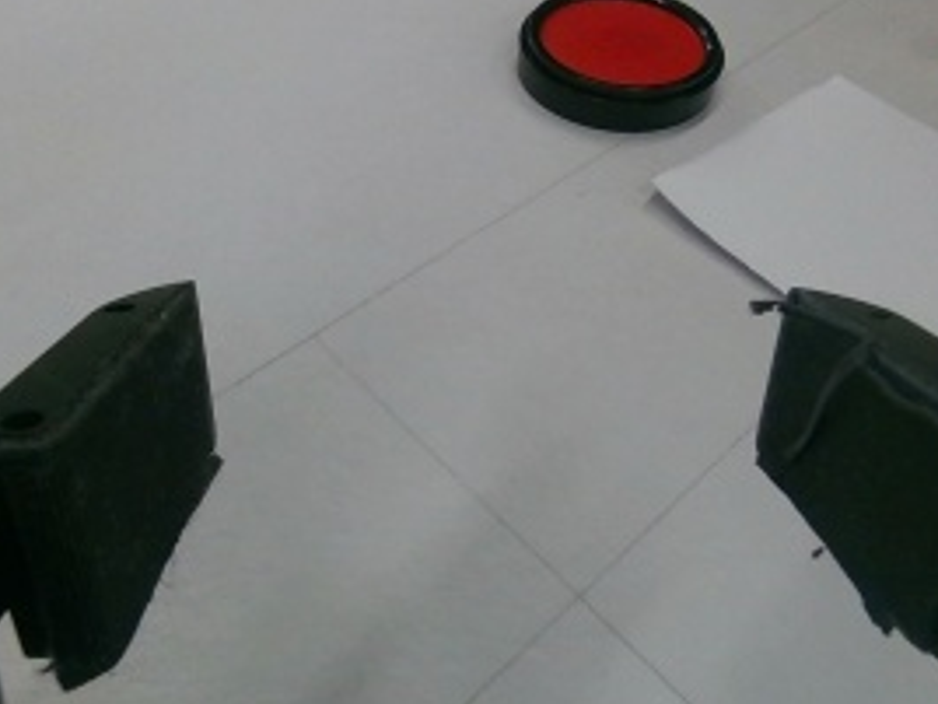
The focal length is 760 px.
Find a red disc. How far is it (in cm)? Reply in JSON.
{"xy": [614, 40], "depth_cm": 25.7}
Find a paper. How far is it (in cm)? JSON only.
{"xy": [862, 211], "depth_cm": 22.9}
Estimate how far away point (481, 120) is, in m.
0.25
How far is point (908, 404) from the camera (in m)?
0.08
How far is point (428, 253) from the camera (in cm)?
21.4
